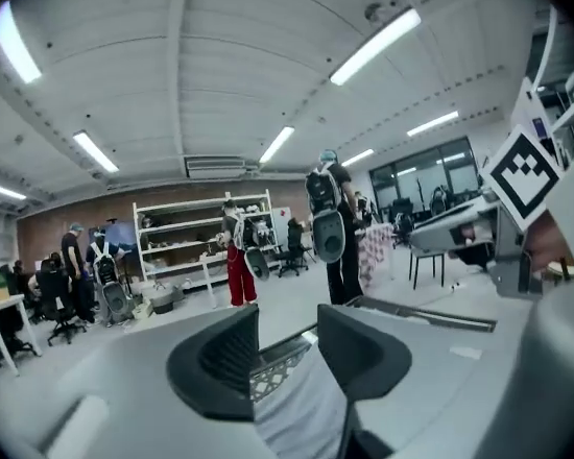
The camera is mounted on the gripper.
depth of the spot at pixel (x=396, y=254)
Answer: about 307.7 cm
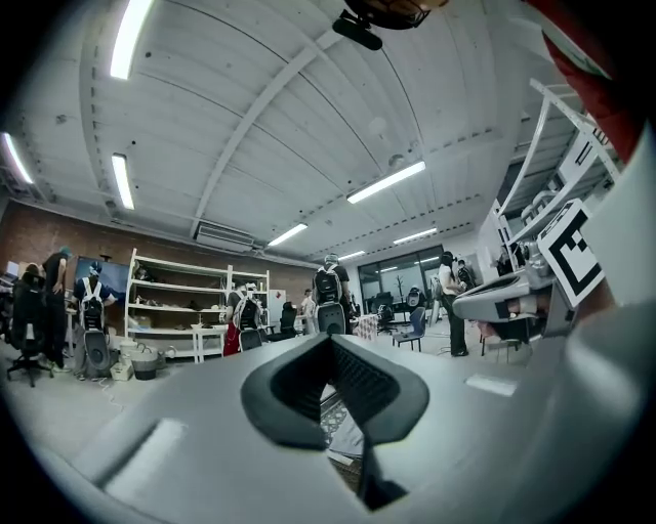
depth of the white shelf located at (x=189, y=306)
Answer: about 241.7 cm
